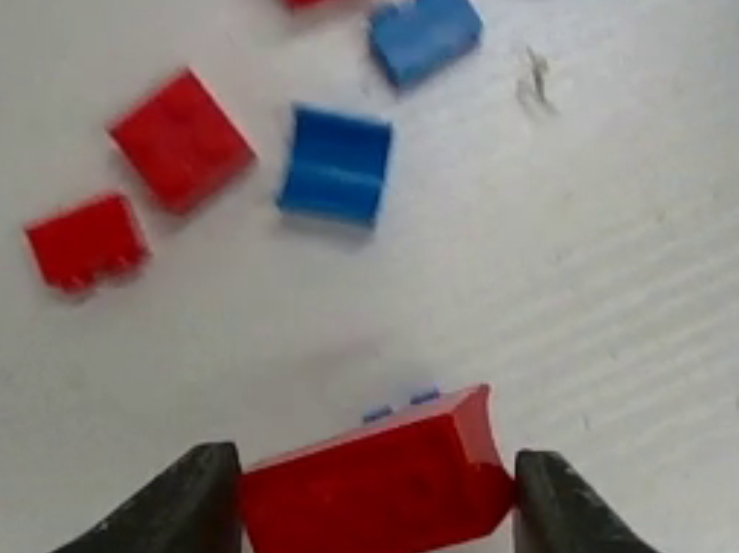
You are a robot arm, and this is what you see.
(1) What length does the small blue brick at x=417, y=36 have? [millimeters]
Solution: 17 mm
